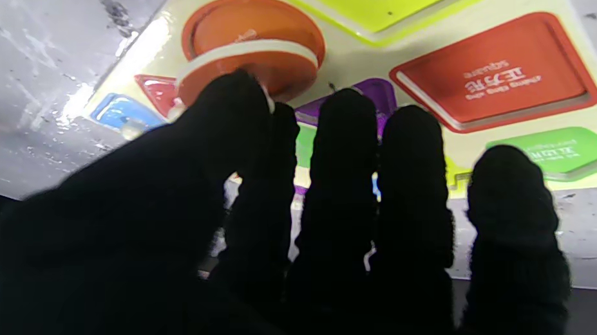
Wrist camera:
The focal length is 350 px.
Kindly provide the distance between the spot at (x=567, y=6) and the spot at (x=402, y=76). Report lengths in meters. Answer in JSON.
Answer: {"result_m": 0.048}
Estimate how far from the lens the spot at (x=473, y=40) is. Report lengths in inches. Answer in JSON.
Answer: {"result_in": 3.9}
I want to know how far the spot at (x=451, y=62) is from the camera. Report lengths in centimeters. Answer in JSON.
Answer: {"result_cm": 11.0}
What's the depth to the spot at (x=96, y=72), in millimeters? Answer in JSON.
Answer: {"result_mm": 159}
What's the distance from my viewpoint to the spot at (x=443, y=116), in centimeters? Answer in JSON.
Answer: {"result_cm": 13.6}
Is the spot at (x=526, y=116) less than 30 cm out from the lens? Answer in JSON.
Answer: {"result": true}
